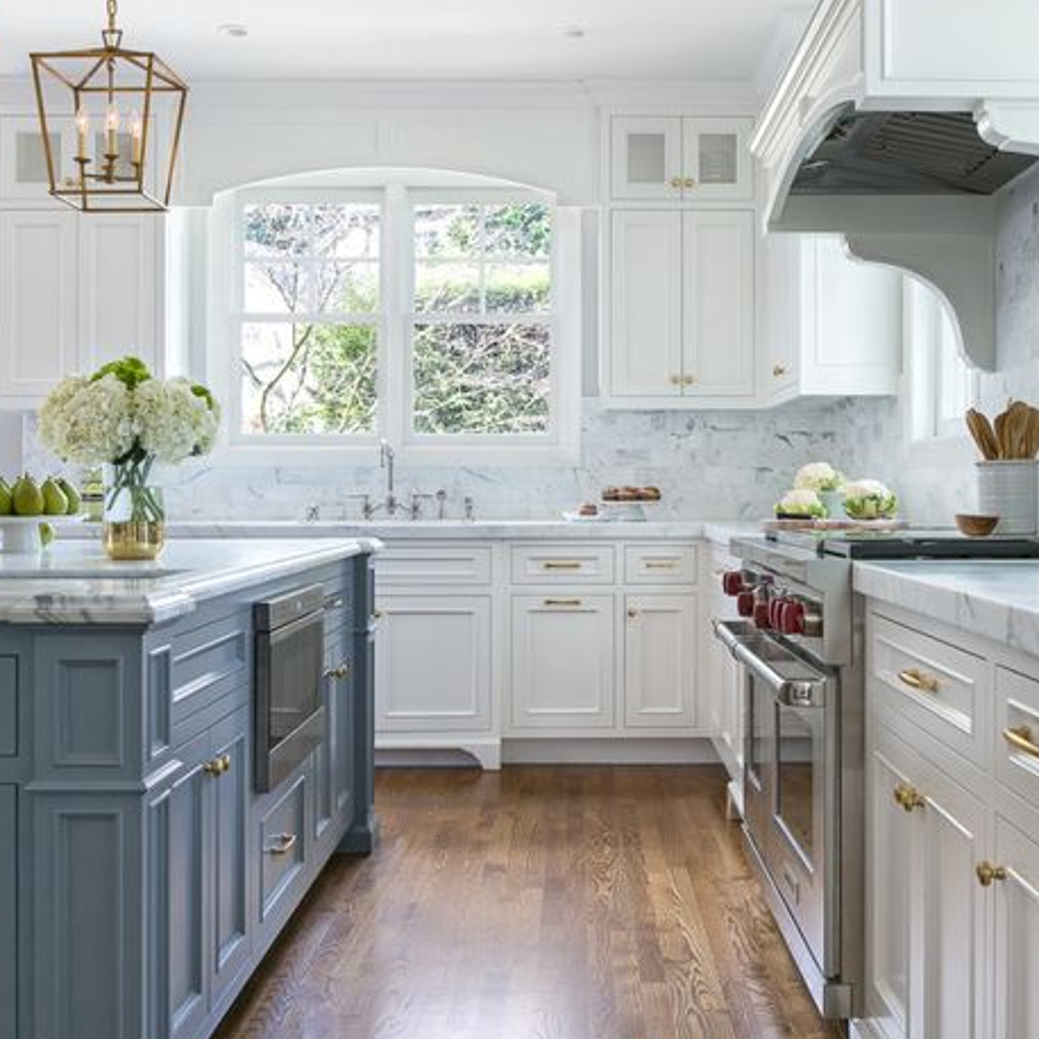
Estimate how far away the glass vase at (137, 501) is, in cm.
253.1
